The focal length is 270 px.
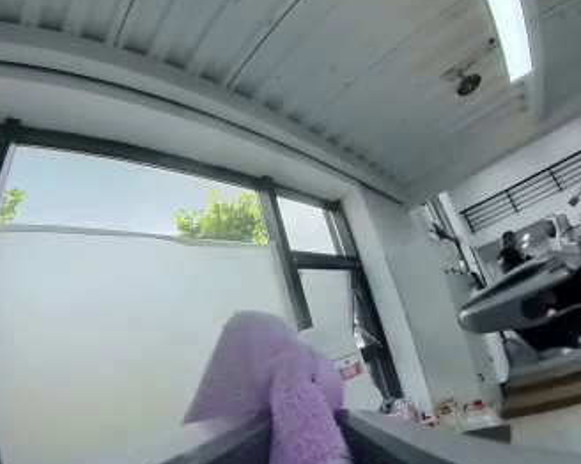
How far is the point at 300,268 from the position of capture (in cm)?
193.1

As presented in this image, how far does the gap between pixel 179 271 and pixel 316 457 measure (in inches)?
56.40

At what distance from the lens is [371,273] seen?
7.684ft

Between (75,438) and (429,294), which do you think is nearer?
(75,438)

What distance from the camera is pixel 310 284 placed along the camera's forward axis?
1970 millimetres

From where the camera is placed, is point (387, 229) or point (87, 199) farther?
point (387, 229)

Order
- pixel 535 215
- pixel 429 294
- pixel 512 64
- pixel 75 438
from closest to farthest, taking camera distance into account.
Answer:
pixel 75 438 → pixel 512 64 → pixel 429 294 → pixel 535 215

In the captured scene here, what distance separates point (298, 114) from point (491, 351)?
9.424 ft

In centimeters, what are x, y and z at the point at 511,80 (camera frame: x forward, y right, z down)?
(149.7, 153.7, -115.1)

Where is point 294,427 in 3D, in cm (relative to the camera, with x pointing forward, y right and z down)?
(7.5, 0.1, 6.5)

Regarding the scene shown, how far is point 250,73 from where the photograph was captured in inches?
63.57

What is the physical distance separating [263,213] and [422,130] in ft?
6.015

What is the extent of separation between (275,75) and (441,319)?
216.4 centimetres

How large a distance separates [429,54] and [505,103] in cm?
133.7

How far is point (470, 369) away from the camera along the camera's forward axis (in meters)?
1.652

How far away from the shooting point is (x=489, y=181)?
4486 millimetres

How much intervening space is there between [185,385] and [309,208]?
5.857 ft

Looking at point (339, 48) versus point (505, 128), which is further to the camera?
point (505, 128)

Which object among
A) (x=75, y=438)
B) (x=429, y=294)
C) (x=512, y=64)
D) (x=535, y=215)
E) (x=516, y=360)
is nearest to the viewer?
(x=75, y=438)

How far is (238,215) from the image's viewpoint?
1.832 meters

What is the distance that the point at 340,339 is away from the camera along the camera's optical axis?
3.560 ft

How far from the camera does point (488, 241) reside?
459.7 centimetres

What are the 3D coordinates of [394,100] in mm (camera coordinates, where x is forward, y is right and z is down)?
(2085, 842, -1120)
